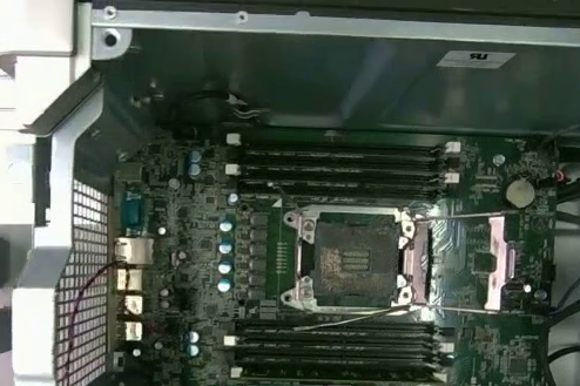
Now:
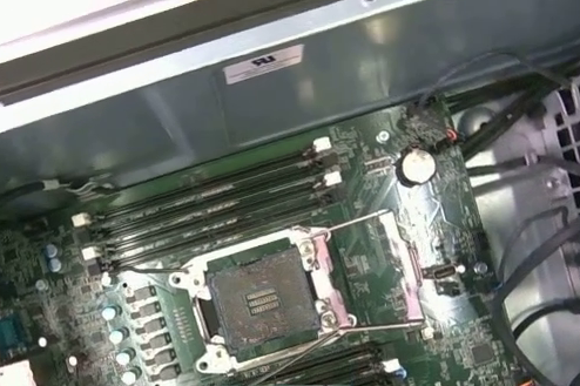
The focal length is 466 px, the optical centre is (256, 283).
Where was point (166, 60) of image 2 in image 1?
[439, 26]
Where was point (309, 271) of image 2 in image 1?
[402, 249]
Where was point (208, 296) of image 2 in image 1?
[312, 240]
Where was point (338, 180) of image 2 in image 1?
[457, 180]
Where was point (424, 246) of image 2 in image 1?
[501, 261]
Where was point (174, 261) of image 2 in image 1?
[293, 201]
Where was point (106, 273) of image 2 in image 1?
[234, 192]
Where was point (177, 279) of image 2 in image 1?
[291, 218]
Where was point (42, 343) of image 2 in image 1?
[162, 231]
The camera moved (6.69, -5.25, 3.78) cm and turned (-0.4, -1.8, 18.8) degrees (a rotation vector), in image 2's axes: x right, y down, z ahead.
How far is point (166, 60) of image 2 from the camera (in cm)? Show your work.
Same point in image 1: (439, 26)
Lens distortion: small
Without the rotation = (439, 26) rotated by (0.4, 1.8, -18.8) degrees = (362, -29)
Disparity in x = 362 - 166 = 196 px
Pixels from centre = 362 - 256 = 106 px
Depth = (focal length · move right - pixels from centre · move ahead) / disparity = (466 · 6.69 - 106 · 3.78) / 196 = (3117.54 - 400.68) / 196 = 2716.86 / 196 = 13.9 cm
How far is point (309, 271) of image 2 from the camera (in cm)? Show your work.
Same point in image 1: (402, 249)
Lens distortion: small
Without the rotation = (402, 249) rotated by (0.4, 1.8, -18.8) degrees = (399, 197)
Disparity in x = 399 - 309 = 90 px
Pixels from centre = 399 - 256 = 143 px
Depth = (focal length · move right - pixels from centre · move ahead) / disparity = (466 · 6.69 - 143 · 3.78) / 90 = (3117.54 - 540.54) / 90 = 2577 / 90 = 28.6 cm
